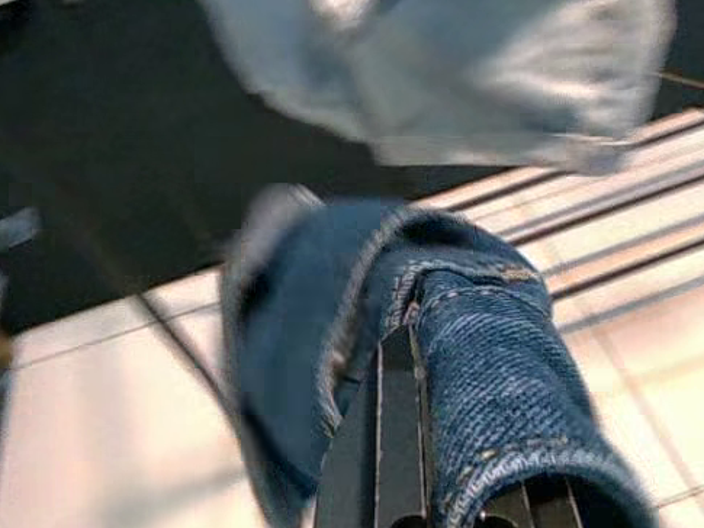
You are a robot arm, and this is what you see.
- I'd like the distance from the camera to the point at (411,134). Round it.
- I'd say 45 cm.
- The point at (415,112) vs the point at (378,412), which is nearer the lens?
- The closer one is the point at (378,412).
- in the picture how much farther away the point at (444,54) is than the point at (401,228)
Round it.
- Close to 24 cm.
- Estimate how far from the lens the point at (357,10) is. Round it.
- Around 35 cm.
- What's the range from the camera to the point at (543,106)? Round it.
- I'd say 36 cm.
